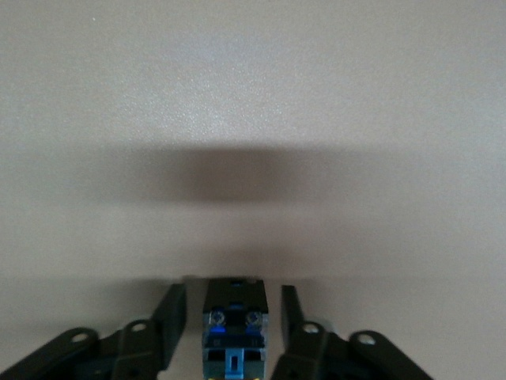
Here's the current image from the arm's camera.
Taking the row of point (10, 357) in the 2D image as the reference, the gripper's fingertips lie above it.
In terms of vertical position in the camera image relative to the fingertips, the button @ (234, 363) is further down.
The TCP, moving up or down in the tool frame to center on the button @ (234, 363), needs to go 0.015 meters down.
